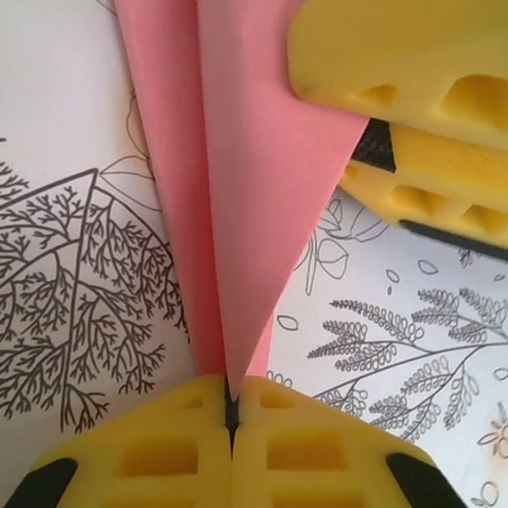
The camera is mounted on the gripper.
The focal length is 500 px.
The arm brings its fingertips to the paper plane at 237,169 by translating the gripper zero centimetres right, four centimetres up and one centimetre forward.
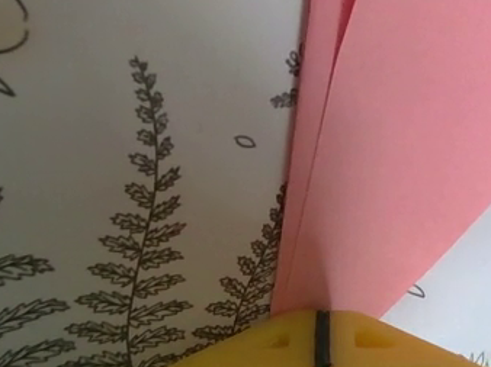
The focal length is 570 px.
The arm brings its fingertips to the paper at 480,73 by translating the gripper three centimetres right, four centimetres up and two centimetres forward.
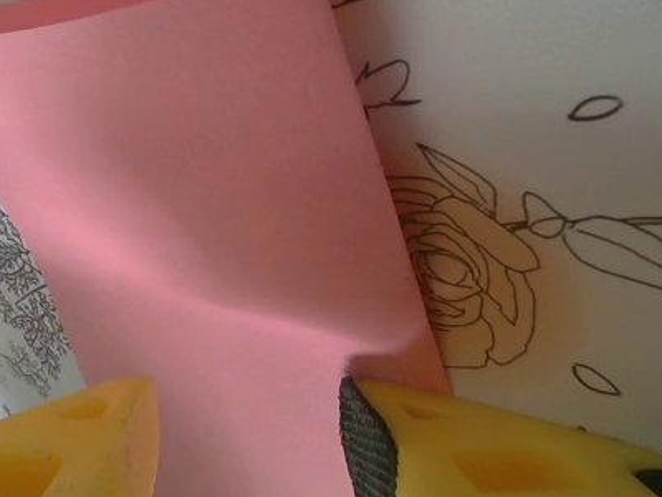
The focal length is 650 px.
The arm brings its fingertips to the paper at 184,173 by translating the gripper one centimetre left, three centimetres up and one centimetre forward.
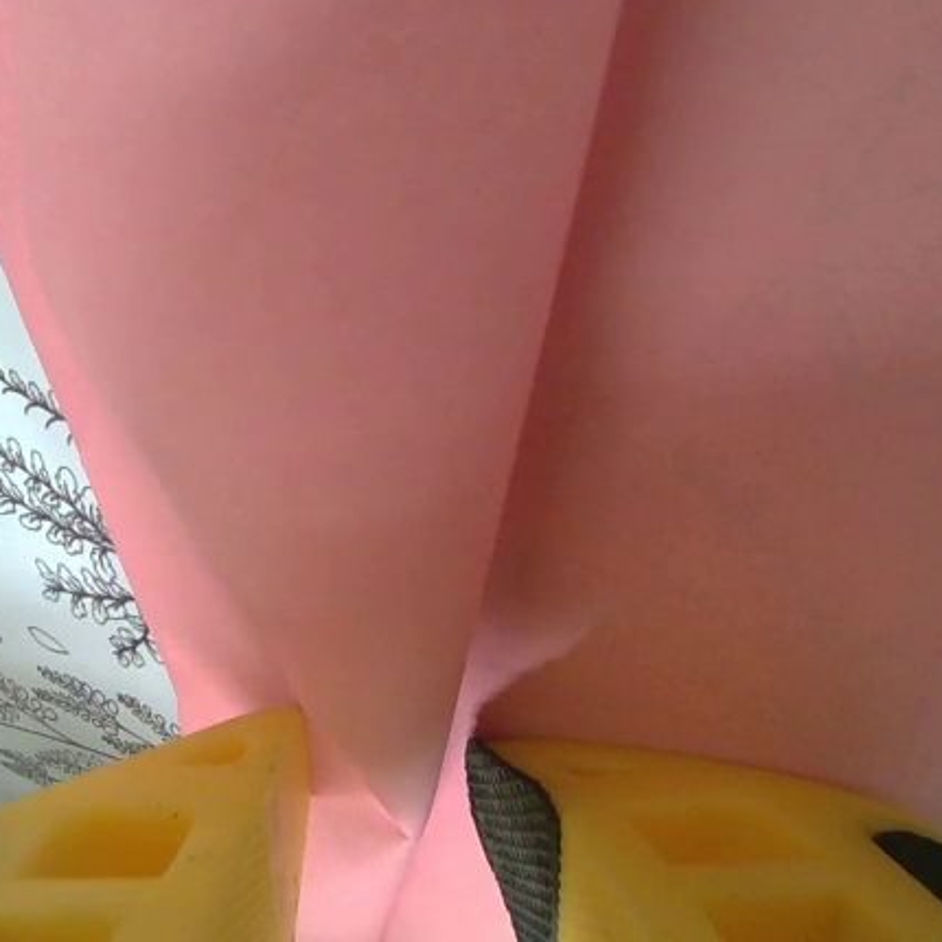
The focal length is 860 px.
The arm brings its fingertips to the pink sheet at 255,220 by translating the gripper one centimetre left, six centimetres up and zero centimetres forward.
